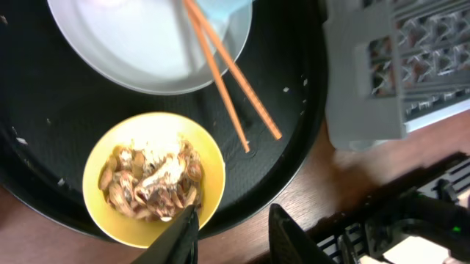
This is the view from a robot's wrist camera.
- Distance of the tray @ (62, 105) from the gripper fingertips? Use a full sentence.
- The tray @ (62, 105) lies roughly 212 mm from the fingertips.
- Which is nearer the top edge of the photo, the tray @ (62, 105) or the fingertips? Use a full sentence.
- The tray @ (62, 105) is nearer the top of the photo than the fingertips.
